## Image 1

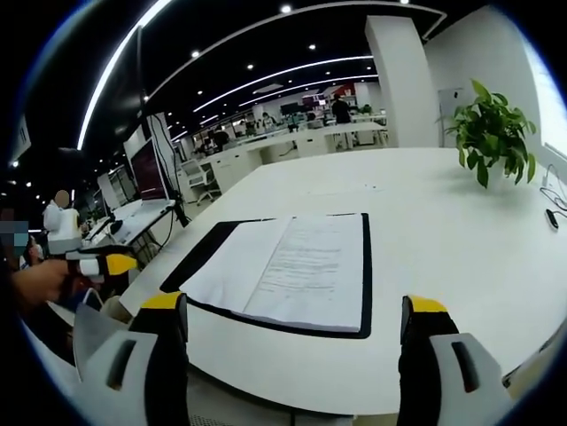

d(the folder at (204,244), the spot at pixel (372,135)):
4983 mm.
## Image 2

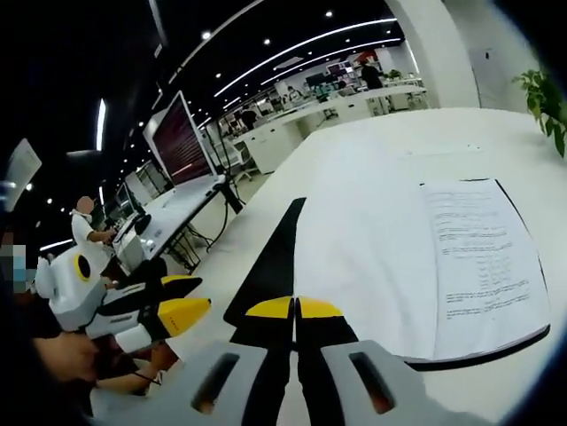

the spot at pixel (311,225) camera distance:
353 mm.
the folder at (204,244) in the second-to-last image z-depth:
525 mm.
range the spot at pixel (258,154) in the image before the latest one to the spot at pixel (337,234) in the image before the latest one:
2855 mm.
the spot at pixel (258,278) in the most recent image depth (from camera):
304 mm.
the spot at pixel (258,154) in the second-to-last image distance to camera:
2963 mm.
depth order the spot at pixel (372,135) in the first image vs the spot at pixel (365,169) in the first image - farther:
The spot at pixel (372,135) in the first image.
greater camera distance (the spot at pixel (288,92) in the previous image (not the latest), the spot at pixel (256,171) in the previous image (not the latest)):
The spot at pixel (288,92) in the previous image (not the latest).
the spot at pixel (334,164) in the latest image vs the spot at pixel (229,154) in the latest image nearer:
The spot at pixel (334,164) in the latest image.
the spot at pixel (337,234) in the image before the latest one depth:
397 mm.
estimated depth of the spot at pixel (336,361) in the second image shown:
47 mm.
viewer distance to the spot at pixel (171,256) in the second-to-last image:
513 mm.
